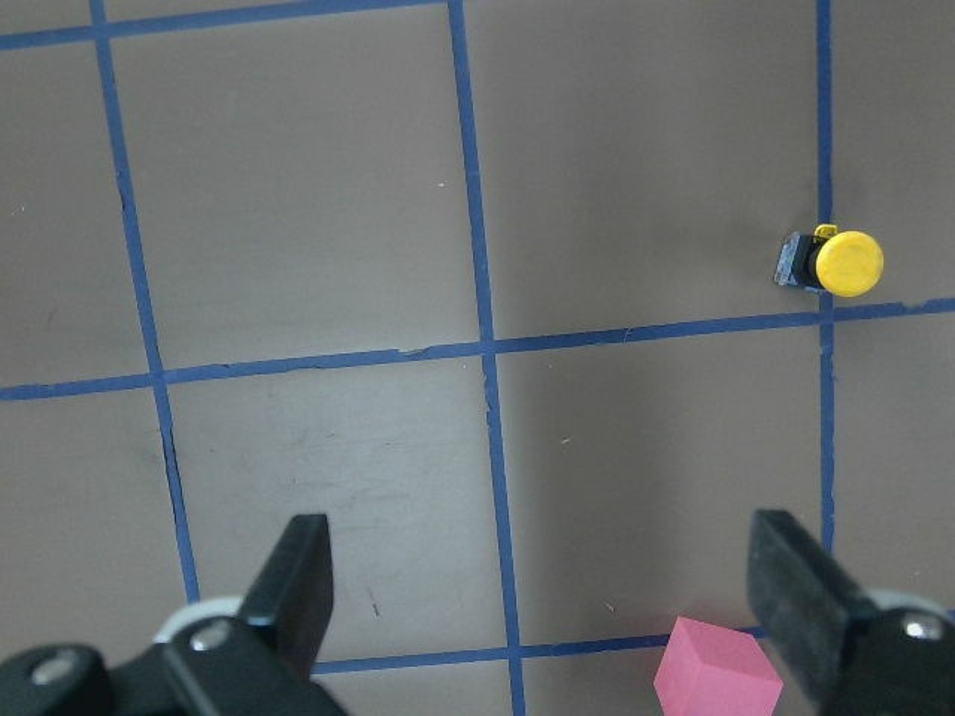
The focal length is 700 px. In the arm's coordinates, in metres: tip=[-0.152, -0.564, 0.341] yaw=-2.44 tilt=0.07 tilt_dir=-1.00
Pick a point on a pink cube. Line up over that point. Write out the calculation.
Pink cube: at (714, 671)
Spot straight below the gripper: (513, 343)
Error right in the image ≈ 0.129 m
Error up in the image ≈ -0.216 m
Image right, in the arm's axes = (cos(yaw), sin(yaw)) = (cos(-2.44), sin(-2.44)) = (-0.764, -0.645)
Image up, in the arm's axes = (-sin(yaw), cos(yaw)) = (0.645, -0.764)
Move = error right × image right + error up × image up = 0.129 × (-0.764, -0.645) + (-0.216) × (0.645, -0.764) = (-0.238, 0.082) m
New position = tip + move = (-0.152, -0.564) + (-0.238, 0.082) = (-0.390, -0.482) m
Length of the move = √((-0.238)² + 0.082²) = 0.252 m
Lined up already (within 0.02 m)? 0.252 ≥ 0.02, so no
